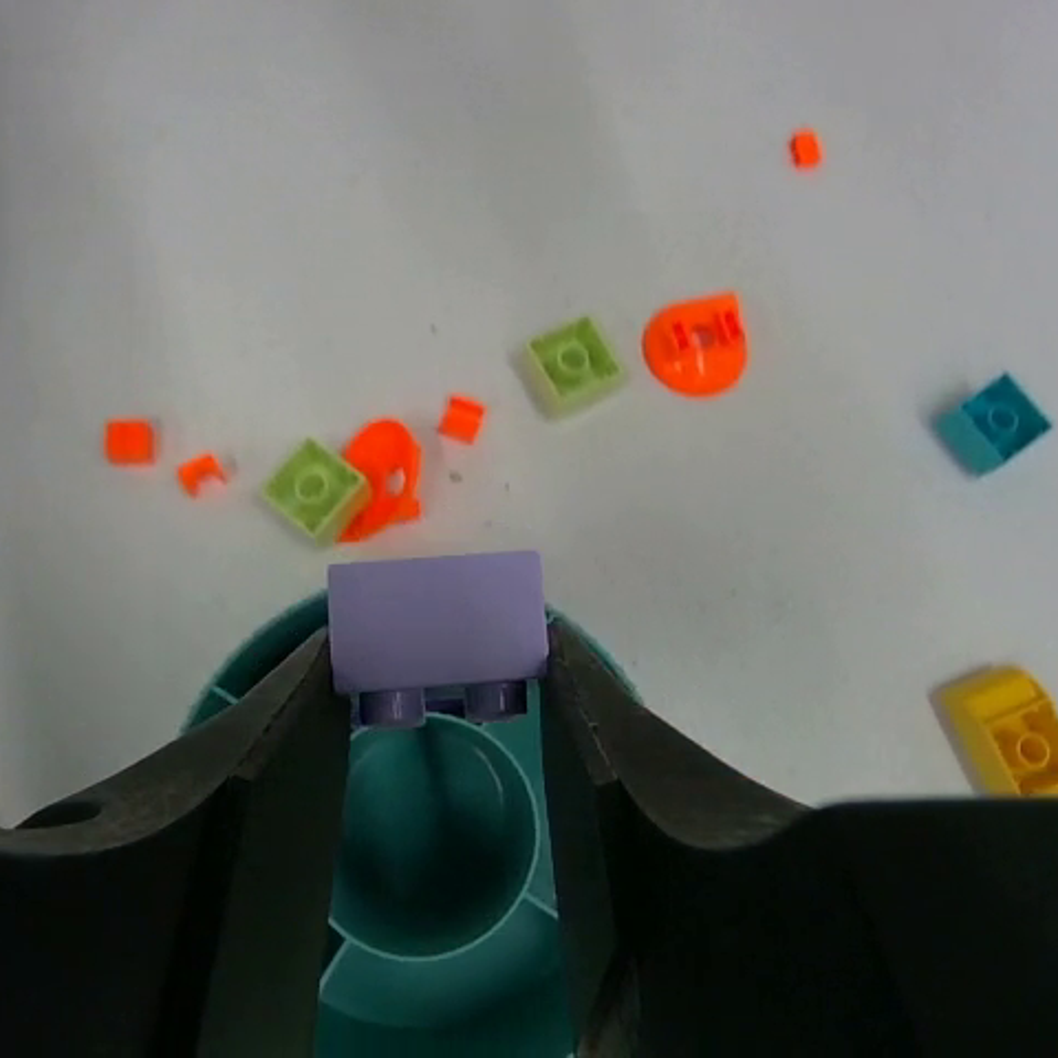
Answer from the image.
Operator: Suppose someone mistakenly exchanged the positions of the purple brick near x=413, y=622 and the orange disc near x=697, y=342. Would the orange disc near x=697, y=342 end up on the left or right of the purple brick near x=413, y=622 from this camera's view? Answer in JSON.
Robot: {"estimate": "left"}
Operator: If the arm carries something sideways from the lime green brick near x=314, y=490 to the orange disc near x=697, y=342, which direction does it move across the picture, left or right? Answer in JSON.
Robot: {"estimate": "right"}
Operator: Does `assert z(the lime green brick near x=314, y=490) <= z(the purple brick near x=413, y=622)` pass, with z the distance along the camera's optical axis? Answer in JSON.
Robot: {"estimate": "no"}
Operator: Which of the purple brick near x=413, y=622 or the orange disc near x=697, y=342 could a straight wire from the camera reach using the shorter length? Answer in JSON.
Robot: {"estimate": "the purple brick"}
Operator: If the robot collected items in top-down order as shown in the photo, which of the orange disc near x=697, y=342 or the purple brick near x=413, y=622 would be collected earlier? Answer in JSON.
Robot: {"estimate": "the orange disc"}
